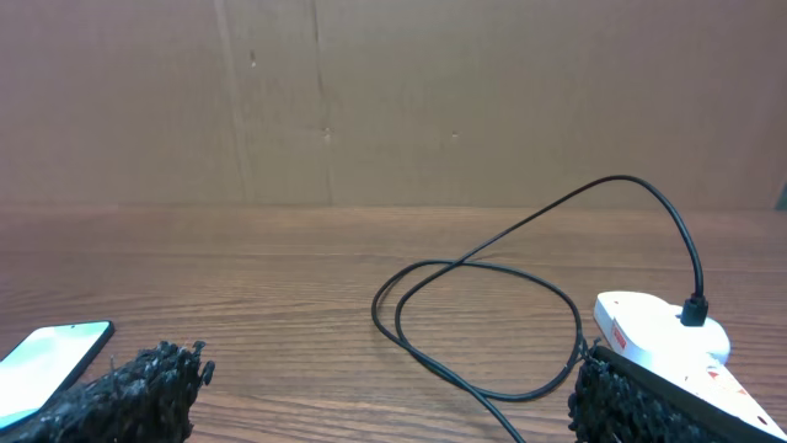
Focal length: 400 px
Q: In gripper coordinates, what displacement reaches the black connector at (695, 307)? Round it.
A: Right by 9 inches, down by 4 inches and forward by 7 inches
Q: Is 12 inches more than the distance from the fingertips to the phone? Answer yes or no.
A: No
